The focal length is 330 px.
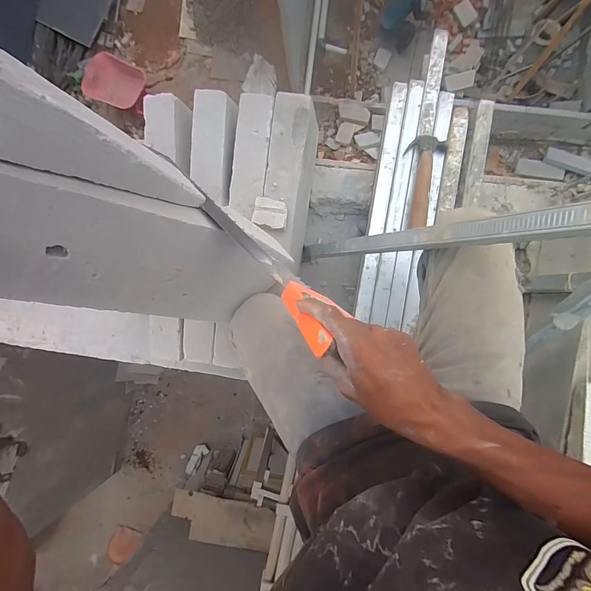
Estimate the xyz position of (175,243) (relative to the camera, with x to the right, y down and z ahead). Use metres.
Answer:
(-0.157, -0.068, 0.433)

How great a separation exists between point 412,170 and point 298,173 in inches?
11.79

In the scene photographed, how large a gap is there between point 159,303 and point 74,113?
0.285 metres

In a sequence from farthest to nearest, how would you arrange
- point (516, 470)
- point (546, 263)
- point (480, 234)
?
point (546, 263), point (480, 234), point (516, 470)

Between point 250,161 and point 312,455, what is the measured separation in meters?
0.594

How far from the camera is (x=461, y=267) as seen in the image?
1.586ft

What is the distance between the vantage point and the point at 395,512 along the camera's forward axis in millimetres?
319

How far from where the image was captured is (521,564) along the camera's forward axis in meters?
0.212

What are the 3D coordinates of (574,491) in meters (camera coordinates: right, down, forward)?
(0.216, 0.152, 0.248)

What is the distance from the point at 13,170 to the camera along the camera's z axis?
0.267m

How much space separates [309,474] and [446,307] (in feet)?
1.057

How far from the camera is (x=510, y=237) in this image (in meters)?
0.390

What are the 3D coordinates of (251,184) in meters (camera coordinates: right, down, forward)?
(-0.097, -0.241, 0.720)

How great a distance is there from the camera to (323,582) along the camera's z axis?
23.4 cm

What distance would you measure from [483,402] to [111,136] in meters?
0.548

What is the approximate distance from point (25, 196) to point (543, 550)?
477 millimetres

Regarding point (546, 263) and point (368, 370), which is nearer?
point (368, 370)

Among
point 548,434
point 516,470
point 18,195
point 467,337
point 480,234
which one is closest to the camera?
point 516,470

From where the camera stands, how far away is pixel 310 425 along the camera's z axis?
50.1cm

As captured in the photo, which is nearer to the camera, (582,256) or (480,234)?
(480,234)

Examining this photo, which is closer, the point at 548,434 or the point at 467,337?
the point at 467,337

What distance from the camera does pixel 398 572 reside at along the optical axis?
231 mm

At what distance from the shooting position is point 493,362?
460mm
